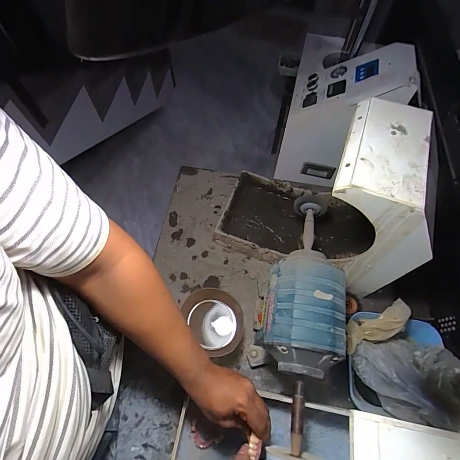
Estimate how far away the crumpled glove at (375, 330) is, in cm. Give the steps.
Endpoints: (347, 338), (411, 311)
Real size ≈ 13.7 cm
Apparent size = √((411 − 347)² + (338 − 311)²) = 69 px
Focal length ≈ 290 px
Depth = focal length × real size ÷ apparent size = 290 × 13.7 ÷ 69 = 57.6 cm
